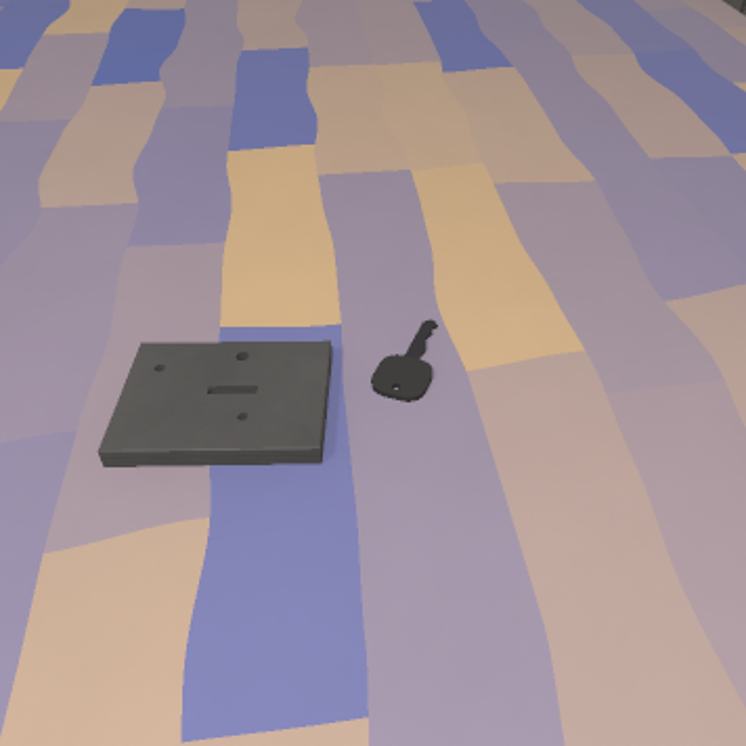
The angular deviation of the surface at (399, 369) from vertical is 90°.
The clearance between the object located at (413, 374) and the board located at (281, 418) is 2 centimetres.
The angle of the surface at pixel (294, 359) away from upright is 90°.
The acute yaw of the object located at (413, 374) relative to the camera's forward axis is 24°.
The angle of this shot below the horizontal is 44°.
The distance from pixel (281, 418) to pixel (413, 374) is 7 centimetres.
